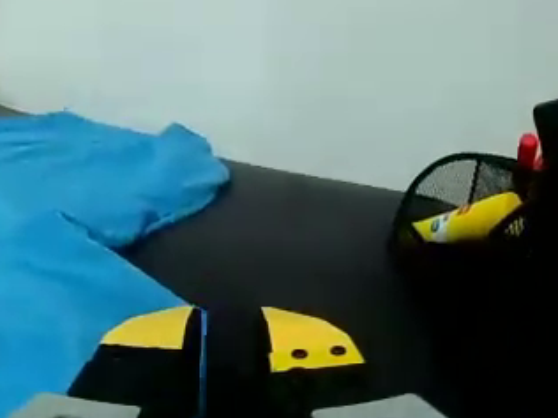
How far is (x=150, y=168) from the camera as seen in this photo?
40.9 cm

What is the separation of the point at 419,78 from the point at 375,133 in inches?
4.36

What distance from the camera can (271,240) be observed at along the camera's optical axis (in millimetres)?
304

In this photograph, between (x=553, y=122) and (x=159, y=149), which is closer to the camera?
(x=553, y=122)

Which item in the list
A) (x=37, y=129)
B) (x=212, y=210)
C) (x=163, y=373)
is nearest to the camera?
(x=163, y=373)

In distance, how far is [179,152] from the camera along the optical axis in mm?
477

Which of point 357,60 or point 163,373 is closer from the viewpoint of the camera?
point 163,373

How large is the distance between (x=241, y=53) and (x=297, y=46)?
96mm

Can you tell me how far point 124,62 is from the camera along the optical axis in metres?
0.63

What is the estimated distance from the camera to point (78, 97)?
2.220 feet

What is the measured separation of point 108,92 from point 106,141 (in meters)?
0.23

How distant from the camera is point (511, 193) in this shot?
0.21 metres

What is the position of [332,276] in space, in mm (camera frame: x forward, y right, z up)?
(258, 38, -48)

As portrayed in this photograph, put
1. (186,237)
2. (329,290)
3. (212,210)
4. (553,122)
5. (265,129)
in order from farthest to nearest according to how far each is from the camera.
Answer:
1. (265,129)
2. (212,210)
3. (186,237)
4. (329,290)
5. (553,122)

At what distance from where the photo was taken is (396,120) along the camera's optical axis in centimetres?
54.5

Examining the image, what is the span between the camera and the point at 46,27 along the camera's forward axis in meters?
0.66

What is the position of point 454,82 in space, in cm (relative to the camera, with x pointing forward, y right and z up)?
(50.8, 27.7, 18.1)

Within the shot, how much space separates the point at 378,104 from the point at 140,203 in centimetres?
39.7

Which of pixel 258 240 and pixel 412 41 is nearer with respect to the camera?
pixel 258 240

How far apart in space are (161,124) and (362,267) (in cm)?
49.8

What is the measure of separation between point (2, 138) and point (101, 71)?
31.7 cm

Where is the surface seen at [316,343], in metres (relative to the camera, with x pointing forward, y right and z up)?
(0.095, 0.011, -0.036)

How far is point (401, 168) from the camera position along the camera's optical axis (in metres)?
0.56
